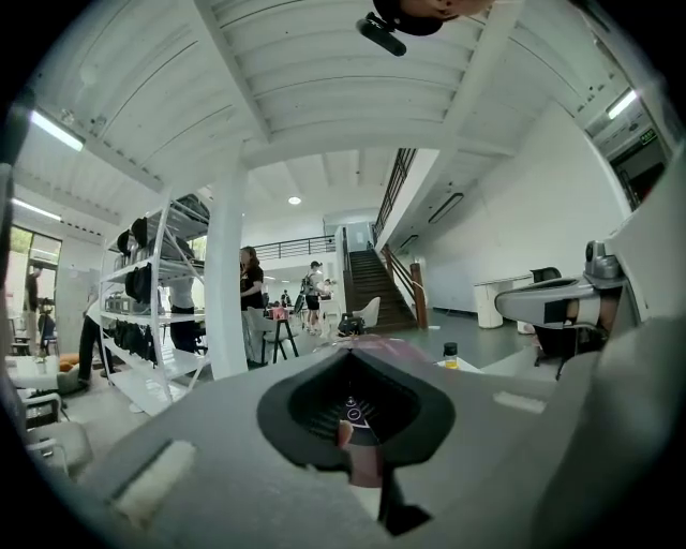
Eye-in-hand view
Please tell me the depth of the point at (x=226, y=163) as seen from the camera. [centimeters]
129.4
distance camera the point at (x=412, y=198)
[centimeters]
261.9
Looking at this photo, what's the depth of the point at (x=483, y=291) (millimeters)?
2027
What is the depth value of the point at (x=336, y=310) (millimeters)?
3349
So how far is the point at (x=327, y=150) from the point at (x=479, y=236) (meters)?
2.947
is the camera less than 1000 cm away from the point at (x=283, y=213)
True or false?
True.
